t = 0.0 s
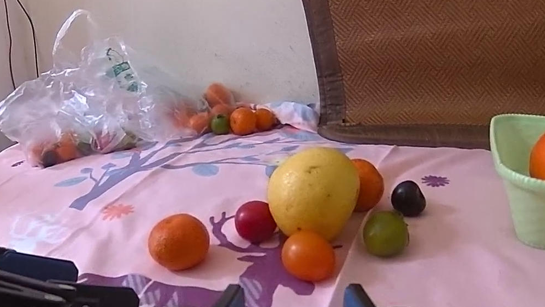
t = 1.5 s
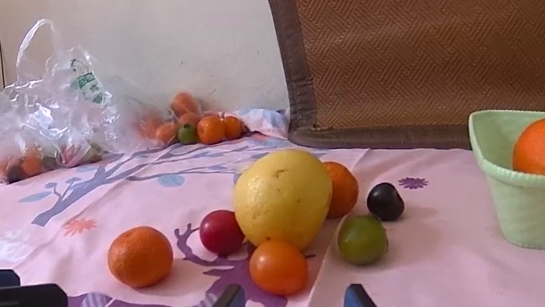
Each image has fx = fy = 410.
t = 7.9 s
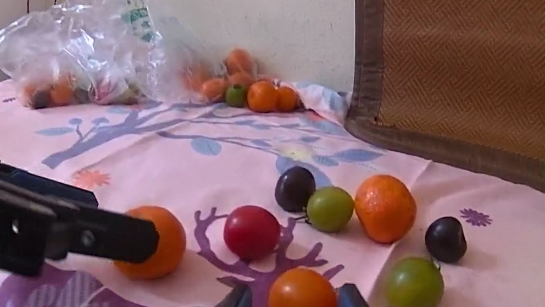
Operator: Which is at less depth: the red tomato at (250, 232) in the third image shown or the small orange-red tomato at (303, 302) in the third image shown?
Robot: small orange-red tomato
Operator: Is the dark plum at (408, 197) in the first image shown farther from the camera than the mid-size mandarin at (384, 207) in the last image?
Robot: Yes
